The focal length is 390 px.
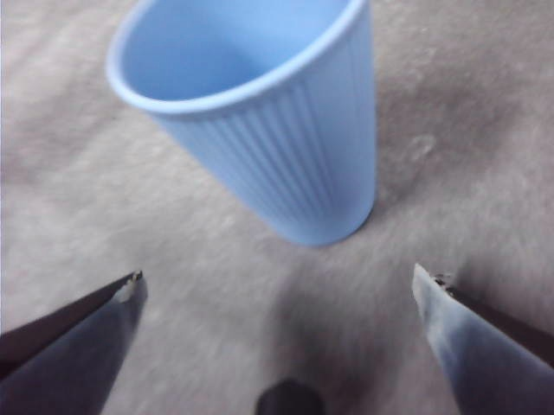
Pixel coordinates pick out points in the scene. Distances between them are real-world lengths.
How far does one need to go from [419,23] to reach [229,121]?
19.9 cm

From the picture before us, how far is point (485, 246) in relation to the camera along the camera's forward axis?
0.159 meters

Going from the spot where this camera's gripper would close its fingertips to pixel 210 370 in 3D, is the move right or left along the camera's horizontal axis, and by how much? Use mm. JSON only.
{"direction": "left", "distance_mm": 32}

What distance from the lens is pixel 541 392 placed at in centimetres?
8.0

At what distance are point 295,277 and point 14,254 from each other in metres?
0.195

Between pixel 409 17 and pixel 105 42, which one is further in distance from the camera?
pixel 105 42

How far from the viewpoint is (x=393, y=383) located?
0.145m

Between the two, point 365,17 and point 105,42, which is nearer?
point 365,17

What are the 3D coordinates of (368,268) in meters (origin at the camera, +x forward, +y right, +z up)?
(0.171, 0.037, -0.027)

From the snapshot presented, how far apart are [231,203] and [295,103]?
0.128 metres

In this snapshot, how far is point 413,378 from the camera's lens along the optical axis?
14.4 centimetres

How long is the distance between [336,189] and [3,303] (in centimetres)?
22.0

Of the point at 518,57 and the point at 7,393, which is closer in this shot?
the point at 7,393

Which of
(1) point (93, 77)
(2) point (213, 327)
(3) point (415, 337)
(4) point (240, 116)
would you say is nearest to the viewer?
(4) point (240, 116)

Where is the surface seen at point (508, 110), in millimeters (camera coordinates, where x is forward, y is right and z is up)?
(189, 108, 46)

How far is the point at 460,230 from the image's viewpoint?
6.55 inches

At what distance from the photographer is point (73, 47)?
15.36 inches

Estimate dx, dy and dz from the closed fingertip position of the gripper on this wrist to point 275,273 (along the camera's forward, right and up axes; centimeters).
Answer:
(5.1, -0.4, -0.6)

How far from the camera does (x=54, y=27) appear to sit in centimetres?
43.6

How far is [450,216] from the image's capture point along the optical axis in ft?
0.560

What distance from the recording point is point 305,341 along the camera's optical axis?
6.43 inches

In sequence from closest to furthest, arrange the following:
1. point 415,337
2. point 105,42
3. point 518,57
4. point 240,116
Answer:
point 240,116
point 415,337
point 518,57
point 105,42

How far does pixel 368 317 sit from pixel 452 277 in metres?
0.037

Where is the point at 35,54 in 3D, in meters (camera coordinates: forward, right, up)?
(0.414, -0.262, 0.161)

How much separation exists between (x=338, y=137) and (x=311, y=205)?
1.22 inches

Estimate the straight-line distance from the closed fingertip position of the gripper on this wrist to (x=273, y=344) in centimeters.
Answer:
4.7

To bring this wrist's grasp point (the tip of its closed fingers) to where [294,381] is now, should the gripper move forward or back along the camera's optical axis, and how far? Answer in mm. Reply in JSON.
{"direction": "forward", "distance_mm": 23}
